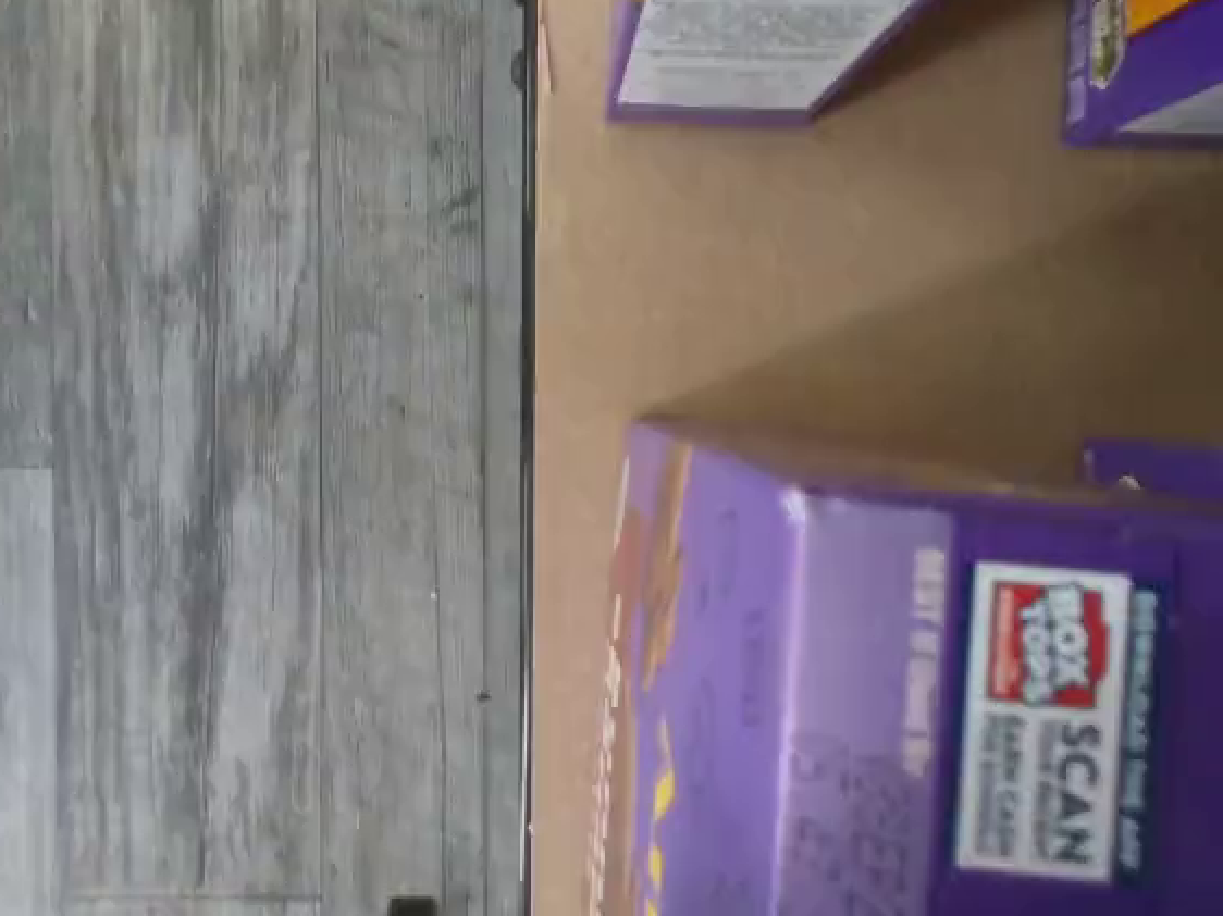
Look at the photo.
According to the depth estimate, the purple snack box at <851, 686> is 10.7 centimeters from the camera.
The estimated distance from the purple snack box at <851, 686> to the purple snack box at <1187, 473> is 17.8 centimeters.
